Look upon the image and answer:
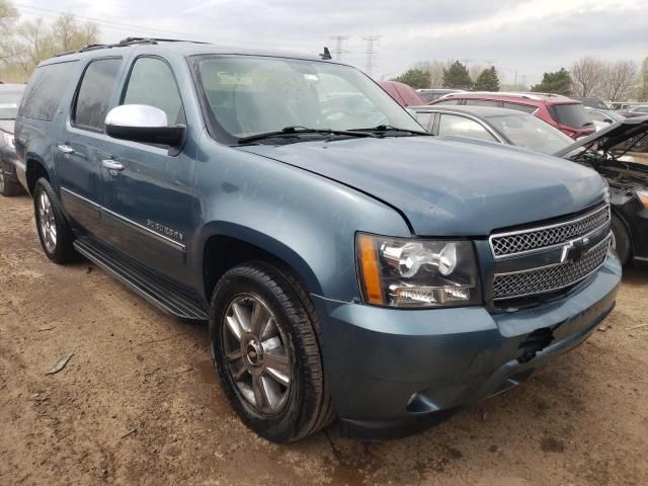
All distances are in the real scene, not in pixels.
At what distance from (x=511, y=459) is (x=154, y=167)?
7.59ft

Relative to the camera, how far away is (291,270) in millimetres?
2193

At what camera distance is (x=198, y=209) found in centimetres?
259

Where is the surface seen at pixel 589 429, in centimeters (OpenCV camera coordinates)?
(129, 91, 257)

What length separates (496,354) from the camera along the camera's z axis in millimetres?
1926

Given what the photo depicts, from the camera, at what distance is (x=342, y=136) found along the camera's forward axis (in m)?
2.93

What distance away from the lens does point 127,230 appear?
331 cm

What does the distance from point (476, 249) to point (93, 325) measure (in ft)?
9.34

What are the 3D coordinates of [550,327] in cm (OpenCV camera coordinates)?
(89, 33, 207)

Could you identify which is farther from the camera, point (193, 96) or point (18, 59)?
point (18, 59)

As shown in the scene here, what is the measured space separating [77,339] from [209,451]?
1.57 meters

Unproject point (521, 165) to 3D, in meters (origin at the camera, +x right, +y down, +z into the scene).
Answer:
(0.92, -0.36, 2.45)

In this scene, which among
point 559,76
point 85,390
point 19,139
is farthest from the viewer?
point 559,76

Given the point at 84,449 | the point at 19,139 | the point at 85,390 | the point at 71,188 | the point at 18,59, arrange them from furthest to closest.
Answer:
the point at 18,59, the point at 19,139, the point at 71,188, the point at 85,390, the point at 84,449

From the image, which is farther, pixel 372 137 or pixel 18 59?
pixel 18 59

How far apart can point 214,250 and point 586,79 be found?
7329 cm

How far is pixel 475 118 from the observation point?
20.1ft

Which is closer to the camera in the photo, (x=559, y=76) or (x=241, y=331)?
(x=241, y=331)

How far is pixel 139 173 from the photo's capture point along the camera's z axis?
304 centimetres

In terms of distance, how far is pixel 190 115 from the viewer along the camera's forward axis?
9.10 ft

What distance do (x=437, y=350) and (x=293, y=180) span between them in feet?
2.90

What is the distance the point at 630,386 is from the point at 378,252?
6.59ft

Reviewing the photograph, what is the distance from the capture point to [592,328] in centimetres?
242
